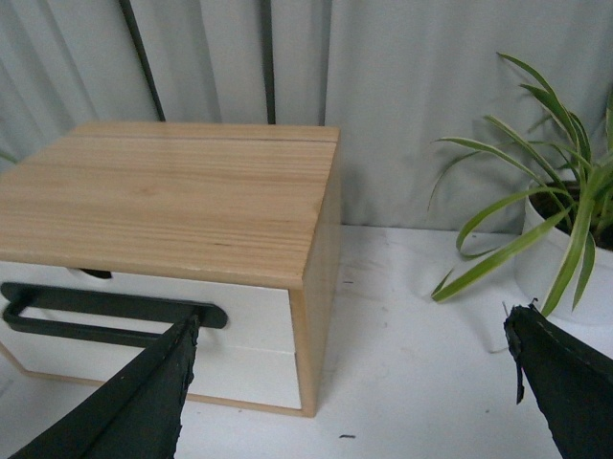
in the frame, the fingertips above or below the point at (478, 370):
above
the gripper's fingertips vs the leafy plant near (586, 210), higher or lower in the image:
lower
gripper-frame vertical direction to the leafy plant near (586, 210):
down
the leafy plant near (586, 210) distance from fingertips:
16 in
